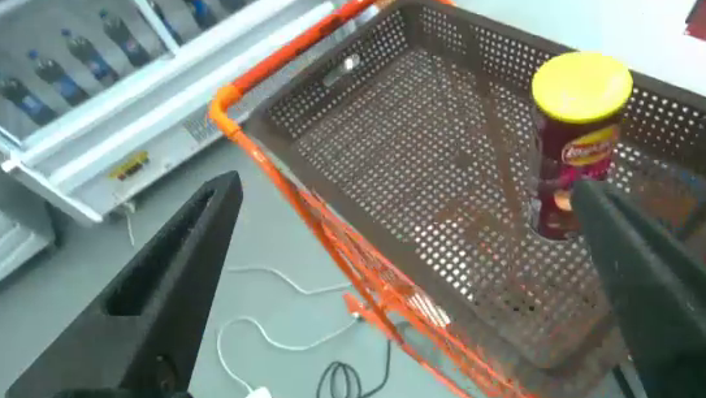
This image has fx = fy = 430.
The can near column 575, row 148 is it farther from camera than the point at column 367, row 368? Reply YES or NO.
NO
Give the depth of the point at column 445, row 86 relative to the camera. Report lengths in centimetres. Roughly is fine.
Approximately 65 cm
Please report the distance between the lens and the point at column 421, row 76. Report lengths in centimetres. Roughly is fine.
Approximately 67 cm
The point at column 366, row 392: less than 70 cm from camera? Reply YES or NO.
NO
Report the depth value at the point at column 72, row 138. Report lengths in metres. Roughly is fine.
Approximately 1.36 m
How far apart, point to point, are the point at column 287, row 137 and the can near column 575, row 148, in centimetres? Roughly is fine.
Approximately 43 cm
